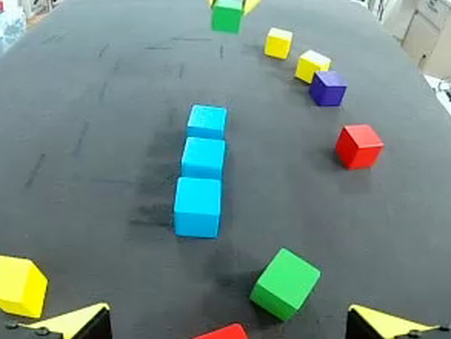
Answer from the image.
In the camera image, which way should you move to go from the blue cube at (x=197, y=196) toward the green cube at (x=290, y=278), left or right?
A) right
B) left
A) right
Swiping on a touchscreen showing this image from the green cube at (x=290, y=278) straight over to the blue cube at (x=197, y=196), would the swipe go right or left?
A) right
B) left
B) left
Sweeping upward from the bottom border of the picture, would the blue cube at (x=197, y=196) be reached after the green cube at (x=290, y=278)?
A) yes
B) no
A) yes
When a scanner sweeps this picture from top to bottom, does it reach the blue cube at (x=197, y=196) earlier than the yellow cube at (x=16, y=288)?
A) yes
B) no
A) yes
